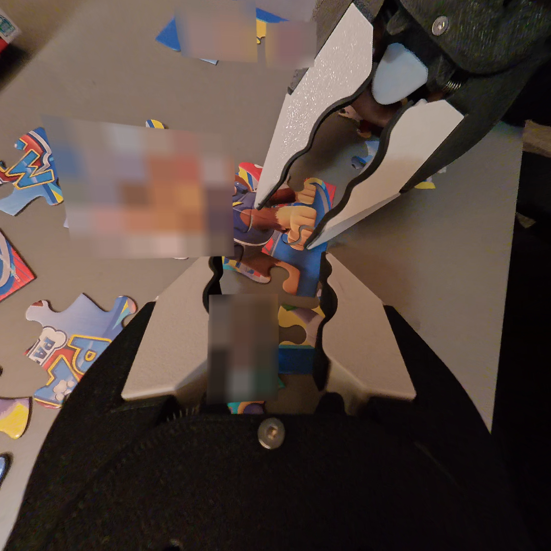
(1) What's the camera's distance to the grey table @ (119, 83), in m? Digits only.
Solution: 0.188
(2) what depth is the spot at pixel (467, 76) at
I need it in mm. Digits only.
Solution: 105
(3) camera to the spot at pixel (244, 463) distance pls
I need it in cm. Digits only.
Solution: 4.6
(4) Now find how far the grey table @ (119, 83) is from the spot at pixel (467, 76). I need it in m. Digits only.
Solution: 0.239
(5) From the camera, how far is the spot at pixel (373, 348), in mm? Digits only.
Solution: 74
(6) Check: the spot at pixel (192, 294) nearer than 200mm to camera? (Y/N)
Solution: Y
